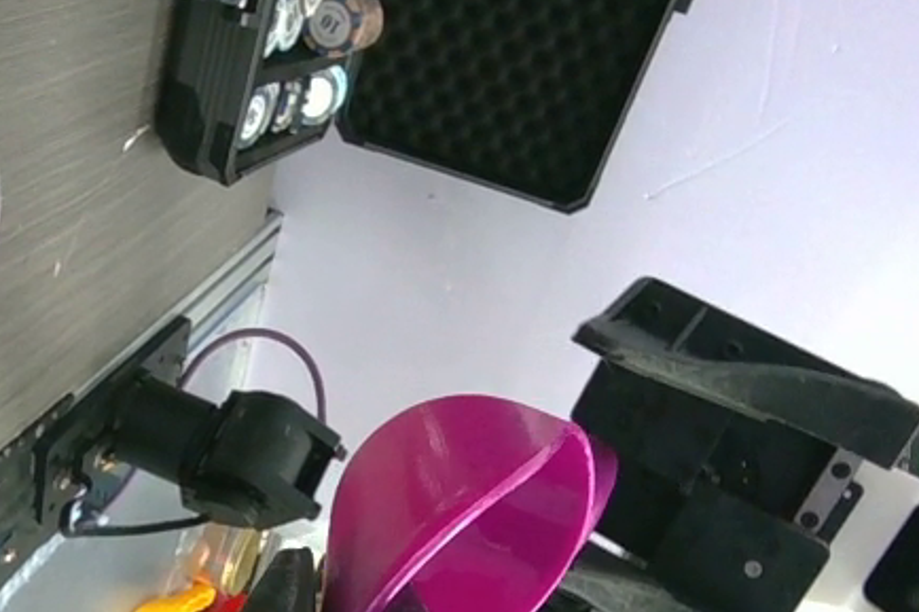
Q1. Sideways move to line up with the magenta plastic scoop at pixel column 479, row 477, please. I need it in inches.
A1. 0.8in right

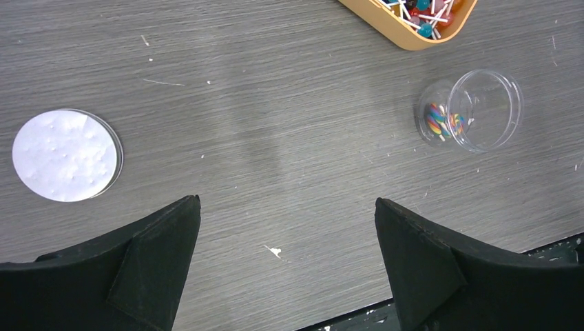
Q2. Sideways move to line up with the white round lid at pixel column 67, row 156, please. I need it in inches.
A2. 7.8in left

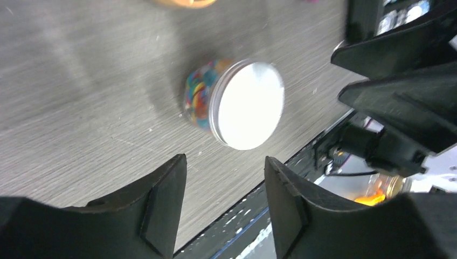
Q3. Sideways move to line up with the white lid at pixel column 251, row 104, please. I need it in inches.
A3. 0.9in right

